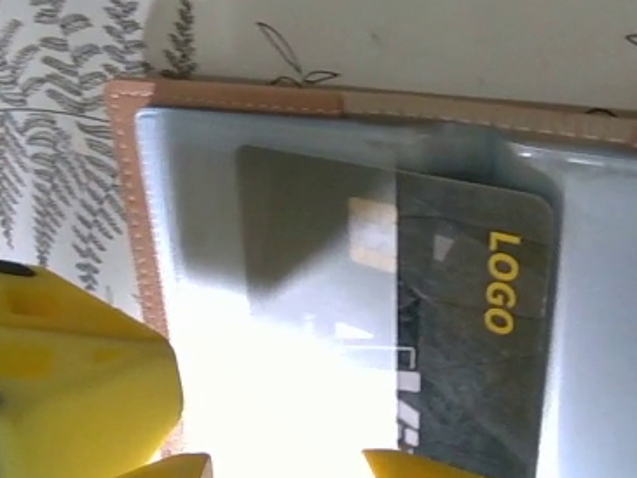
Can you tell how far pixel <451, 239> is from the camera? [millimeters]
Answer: 99 millimeters
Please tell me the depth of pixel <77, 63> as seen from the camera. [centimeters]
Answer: 15.2 centimeters
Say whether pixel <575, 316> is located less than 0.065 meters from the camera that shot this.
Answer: no
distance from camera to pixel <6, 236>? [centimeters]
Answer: 20.3 centimeters
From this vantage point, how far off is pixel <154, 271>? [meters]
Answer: 0.150 meters
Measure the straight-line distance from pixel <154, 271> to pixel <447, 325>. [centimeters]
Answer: 7.3 centimeters
